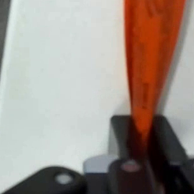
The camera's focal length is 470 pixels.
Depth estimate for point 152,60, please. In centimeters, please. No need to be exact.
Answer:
roughly 16 centimeters
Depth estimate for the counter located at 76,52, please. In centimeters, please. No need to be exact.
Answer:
roughly 16 centimeters
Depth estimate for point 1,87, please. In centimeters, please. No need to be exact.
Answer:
roughly 16 centimeters
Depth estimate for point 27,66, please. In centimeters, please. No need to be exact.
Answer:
roughly 16 centimeters
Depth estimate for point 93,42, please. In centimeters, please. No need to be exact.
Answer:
roughly 16 centimeters
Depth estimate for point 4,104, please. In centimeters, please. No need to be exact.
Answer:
roughly 16 centimeters
